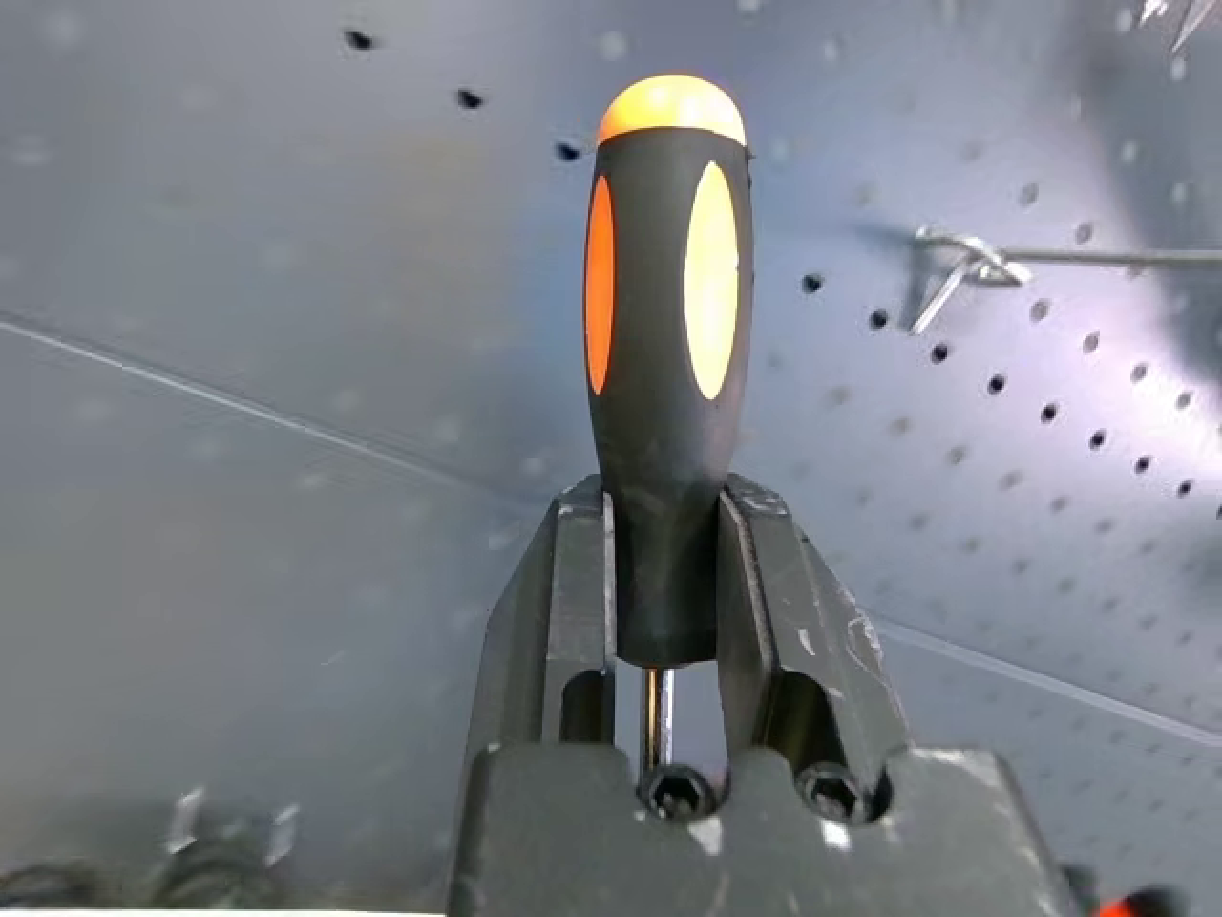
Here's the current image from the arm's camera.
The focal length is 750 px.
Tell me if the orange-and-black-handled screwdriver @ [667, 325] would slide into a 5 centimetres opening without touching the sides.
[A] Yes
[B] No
A
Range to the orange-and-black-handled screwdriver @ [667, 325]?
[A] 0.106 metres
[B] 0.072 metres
A
